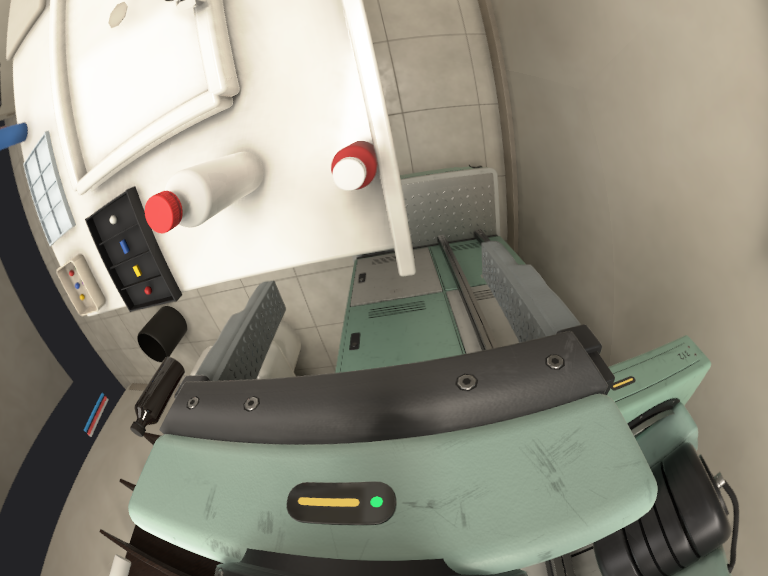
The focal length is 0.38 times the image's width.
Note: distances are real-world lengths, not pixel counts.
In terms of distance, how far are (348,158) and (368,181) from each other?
0.031 metres

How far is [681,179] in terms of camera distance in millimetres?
279

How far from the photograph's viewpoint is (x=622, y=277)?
50.9cm

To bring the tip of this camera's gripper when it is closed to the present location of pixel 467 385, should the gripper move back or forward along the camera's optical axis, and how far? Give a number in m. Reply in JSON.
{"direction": "back", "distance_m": 0.096}

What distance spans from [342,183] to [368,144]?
82 mm

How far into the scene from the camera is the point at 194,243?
0.981 ft

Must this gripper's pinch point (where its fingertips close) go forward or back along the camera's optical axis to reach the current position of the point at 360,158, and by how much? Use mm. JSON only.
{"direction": "forward", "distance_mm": 26}

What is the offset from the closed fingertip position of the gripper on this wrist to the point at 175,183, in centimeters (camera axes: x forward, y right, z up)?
(0.2, -13.7, 6.5)

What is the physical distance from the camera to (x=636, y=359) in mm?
192

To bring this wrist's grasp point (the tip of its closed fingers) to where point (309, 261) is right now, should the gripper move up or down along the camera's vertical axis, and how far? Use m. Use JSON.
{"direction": "up", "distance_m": 0.024}

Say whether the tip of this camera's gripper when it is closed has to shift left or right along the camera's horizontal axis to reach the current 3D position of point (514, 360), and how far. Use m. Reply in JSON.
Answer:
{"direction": "right", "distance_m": 0.032}

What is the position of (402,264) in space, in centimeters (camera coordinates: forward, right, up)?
(25.1, 1.6, 2.0)

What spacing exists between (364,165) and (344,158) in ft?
0.043

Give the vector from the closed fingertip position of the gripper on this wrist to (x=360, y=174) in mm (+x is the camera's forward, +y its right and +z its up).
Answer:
(11, -10, 61)

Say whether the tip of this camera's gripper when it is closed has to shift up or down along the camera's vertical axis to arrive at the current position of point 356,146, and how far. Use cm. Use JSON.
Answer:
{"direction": "up", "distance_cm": 9.0}

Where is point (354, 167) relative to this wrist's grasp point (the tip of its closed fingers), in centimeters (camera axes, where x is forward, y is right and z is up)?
(0.9, -1.4, 6.5)

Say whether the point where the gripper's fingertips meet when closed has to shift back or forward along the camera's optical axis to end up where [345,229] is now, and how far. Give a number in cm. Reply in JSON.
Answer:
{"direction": "forward", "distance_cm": 14.4}

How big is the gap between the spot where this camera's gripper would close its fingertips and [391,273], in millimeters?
768

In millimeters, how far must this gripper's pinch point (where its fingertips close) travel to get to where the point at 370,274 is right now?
790

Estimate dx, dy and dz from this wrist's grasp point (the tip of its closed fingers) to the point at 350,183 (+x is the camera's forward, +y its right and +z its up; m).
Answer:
(0.014, -0.016, 0.057)
